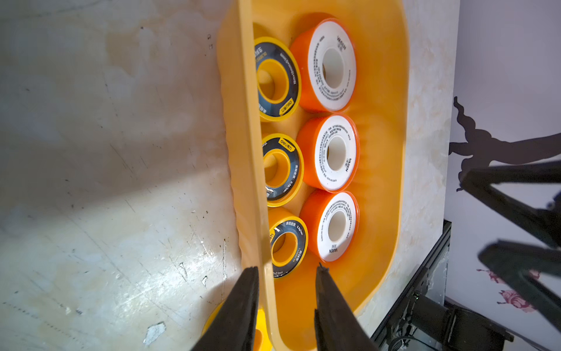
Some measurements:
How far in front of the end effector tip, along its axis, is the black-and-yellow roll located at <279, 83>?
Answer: 0.10 m
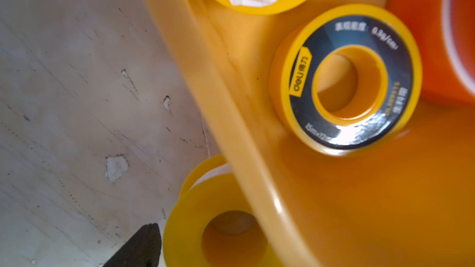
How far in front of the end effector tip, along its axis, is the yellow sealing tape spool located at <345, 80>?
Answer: 0.03 m
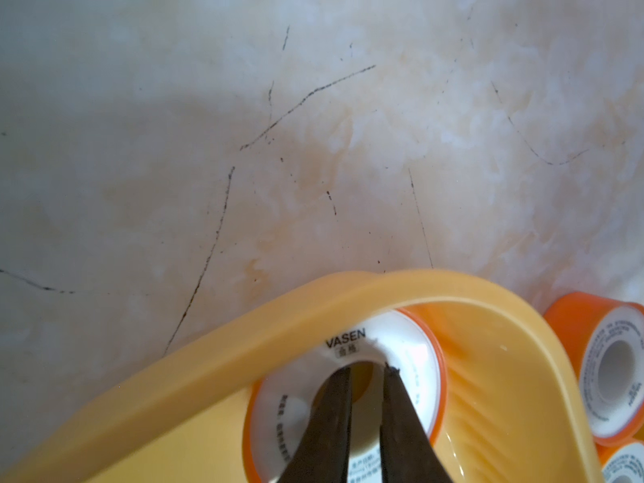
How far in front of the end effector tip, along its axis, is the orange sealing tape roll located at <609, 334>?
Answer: 0.04 m
